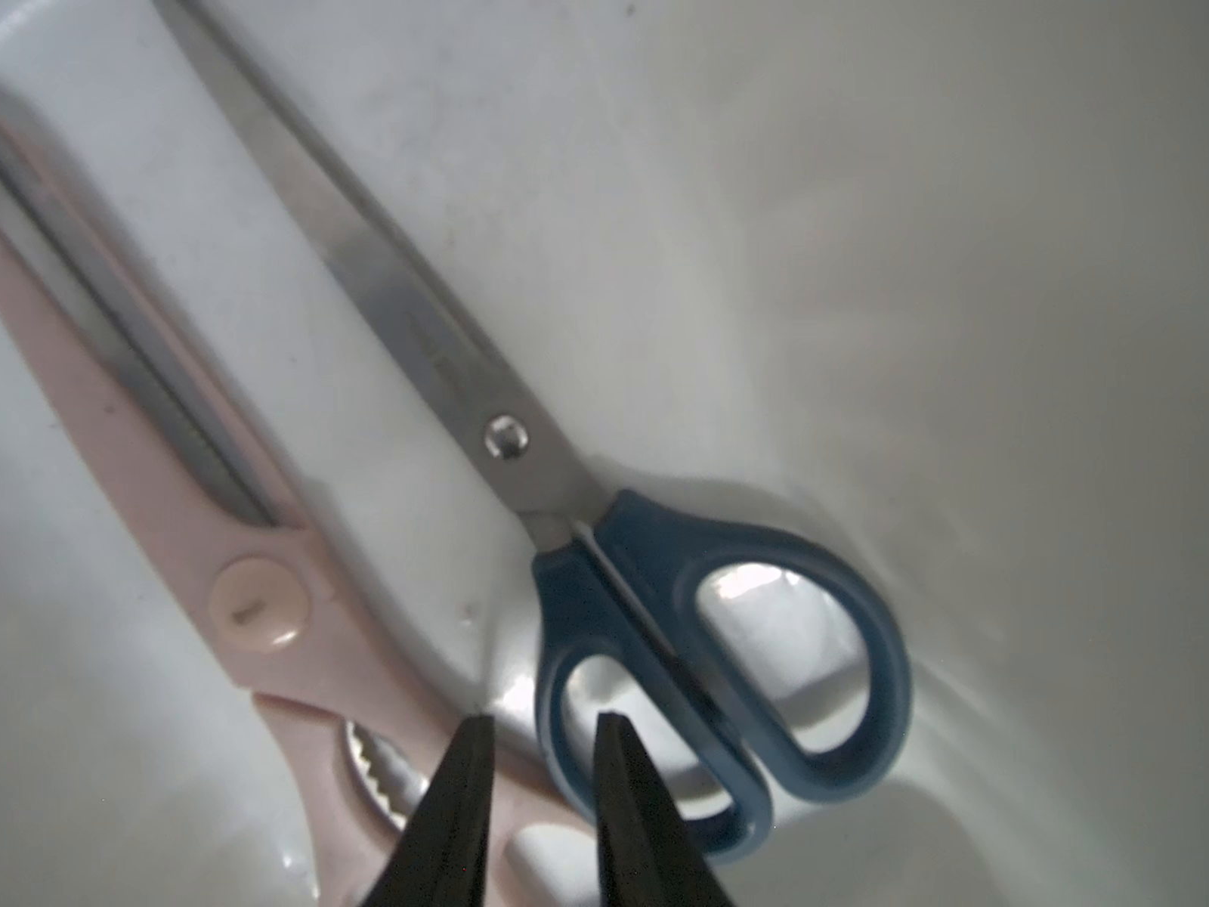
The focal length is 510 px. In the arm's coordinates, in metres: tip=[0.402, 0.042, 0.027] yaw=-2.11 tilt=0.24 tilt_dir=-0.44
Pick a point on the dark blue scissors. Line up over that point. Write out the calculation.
Dark blue scissors: pixel (623, 561)
Going straight down, the gripper lands at: (547, 725)
Offset right in the image ≈ 0.013 m
Offset up in the image ≈ 0.032 m
Image right, in the arm's axes = (cos(yaw), sin(yaw)) = (cos(-2.11), sin(-2.11)) = (-0.513, -0.858)
Image up, in the arm's axes = (-sin(yaw), cos(yaw)) = (0.858, -0.513)
Move = offset right × image right + offset up × image up = 0.013 × (-0.513, -0.858) + 0.032 × (0.858, -0.513) = (0.021, -0.028) m
Goal = tip + move = (0.402, 0.042) + (0.021, -0.028) = (0.423, 0.014) m
Distance to move = √(0.021² + (-0.028)²) = 0.035 m
Lined up to begin with (within 0.02 m)? 0.035 ≥ 0.02, so no
